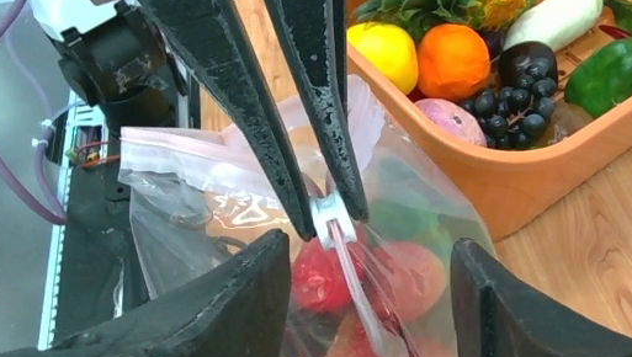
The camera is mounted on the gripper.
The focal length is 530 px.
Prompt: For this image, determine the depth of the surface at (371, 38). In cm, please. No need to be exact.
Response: 45 cm

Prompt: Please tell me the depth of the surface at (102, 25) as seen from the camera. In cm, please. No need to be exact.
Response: 47 cm

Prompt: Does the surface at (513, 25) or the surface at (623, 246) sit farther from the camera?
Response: the surface at (513, 25)

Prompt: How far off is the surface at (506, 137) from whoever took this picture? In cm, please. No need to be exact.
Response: 45 cm

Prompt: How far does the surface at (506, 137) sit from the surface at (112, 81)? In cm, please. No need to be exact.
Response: 35 cm

